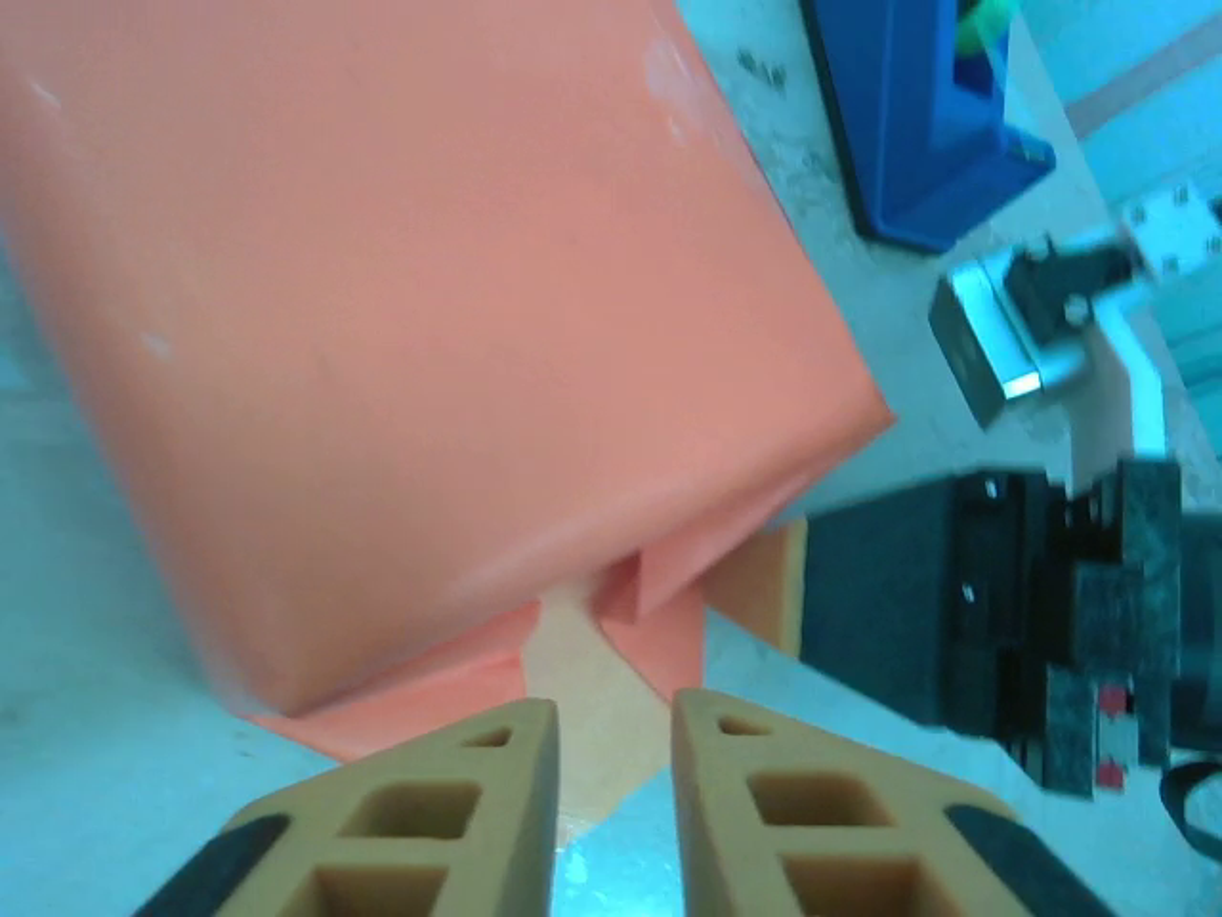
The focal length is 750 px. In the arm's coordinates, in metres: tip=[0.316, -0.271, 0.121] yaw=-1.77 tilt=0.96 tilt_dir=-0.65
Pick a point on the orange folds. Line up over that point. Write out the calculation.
Orange folds: at (663, 640)
Spot straight below the gripper: (383, 732)
Offset right in the image ≈ 0.081 m
Offset up in the image ≈ 0.027 m
Image right, in the arm's axes = (cos(yaw), sin(yaw)) = (cos(-1.77), sin(-1.77)) = (-0.198, -0.980)
Image up, in the arm's axes = (-sin(yaw), cos(yaw)) = (0.980, -0.198)
Move = offset right × image right + offset up × image up = 0.081 × (-0.198, -0.980) + 0.027 × (0.980, -0.198) = (0.010, -0.085) m
Target = tip + move = (0.316, -0.271) + (0.010, -0.085) = (0.326, -0.356) m
Distance to move = √(0.010² + (-0.085)²) = 0.086 m
Lined up to begin with (within 0.02 m)? 0.086 ≥ 0.02, so no
